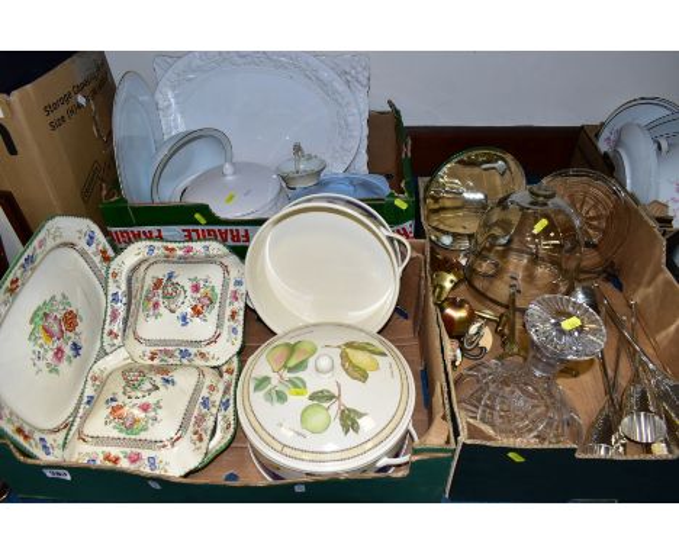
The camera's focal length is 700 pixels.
Tell me how long the white serving plate at 346,71 is, end to end. Say it as you would aloud.
Sixteen inches
Hey, how wide's the floral square dish at 147,416? Say it as you would aloud.
Eight inches
How far is the tureen lid at 325,399 to the floral square dish at 147,416? Say it as you would aloud.
Ten inches
Range to the white serving plate at 346,71? Say it as you would aloud.
Fifty-one inches
Judging by the image, how wide do you think the white bowl at 322,269 is? Say it as you would aloud.
Nine inches
